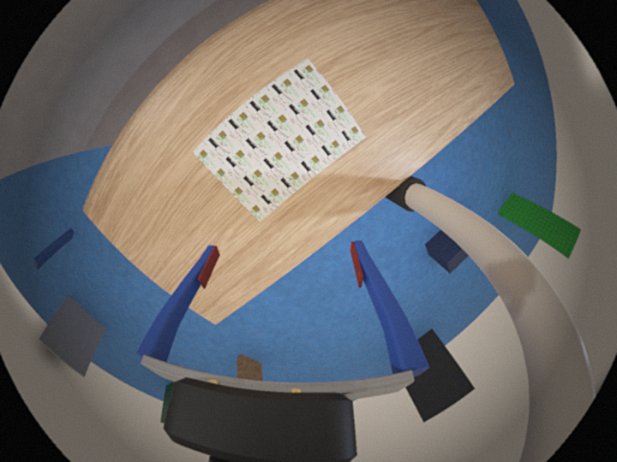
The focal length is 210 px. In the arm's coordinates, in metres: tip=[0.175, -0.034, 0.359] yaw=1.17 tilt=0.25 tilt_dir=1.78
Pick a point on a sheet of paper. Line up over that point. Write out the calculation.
Sheet of paper: pixel (279, 139)
Where the gripper would land: (270, 178)
Gap right in the picture ≈ 0.025 m
Gap up in the picture ≈ 0.077 m
Picture right, in the arm's axes = (cos(yaw), sin(yaw)) = (cos(1.17), sin(1.17)) = (0.390, 0.921)
Picture up, in the arm's axes = (-sin(yaw), cos(yaw)) = (-0.921, 0.390)
Move = gap right * picture right + gap up * picture up = 0.025 * (0.390, 0.921) + 0.077 * (-0.921, 0.390) = (-0.061, 0.053) m
Goal = tip + move = (0.175, -0.034) + (-0.061, 0.053) = (0.114, 0.019) m
Distance to move = sqrt((-0.061)^2 + 0.053^2) = 0.081 m
Lined up already (within 0.02 m)? 0.081 >= 0.02, so no
